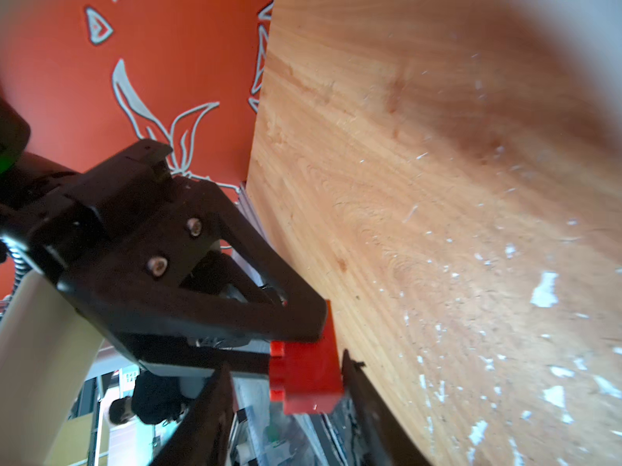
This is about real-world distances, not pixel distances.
[INFO] point x=272, y=188 to point x=571, y=406 dist: 0.406 metres
[INFO] point x=64, y=256 z-depth: 0.082 metres
[INFO] further back: point x=337, y=195 or point x=262, y=164: point x=262, y=164
[INFO] point x=291, y=76 z distance from camera: 0.378 metres
[INFO] point x=571, y=406 camera distance: 0.151 metres
[INFO] more distant of point x=272, y=188 / point x=574, y=64: point x=272, y=188
[INFO] point x=291, y=76 distance from point x=574, y=64: 0.318 metres
